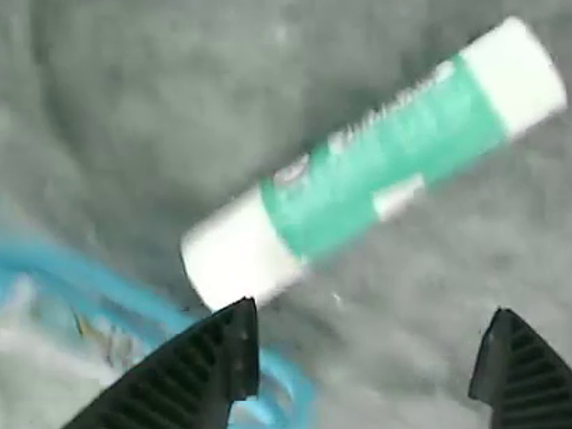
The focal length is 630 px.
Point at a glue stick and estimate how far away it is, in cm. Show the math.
Position in the image: (499, 87)
Endpoints: (195, 287), (548, 55)
Apparent size = sqrt((548 - 195)^2 + (287 - 55)^2) = 422 px
Physical size: about 8.7 cm
Depth = focal length * physical size / apparent size = 630 * 8.7 / 422 = 13.0 cm
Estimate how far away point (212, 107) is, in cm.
13.8
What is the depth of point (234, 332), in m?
0.120
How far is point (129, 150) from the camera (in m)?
0.143
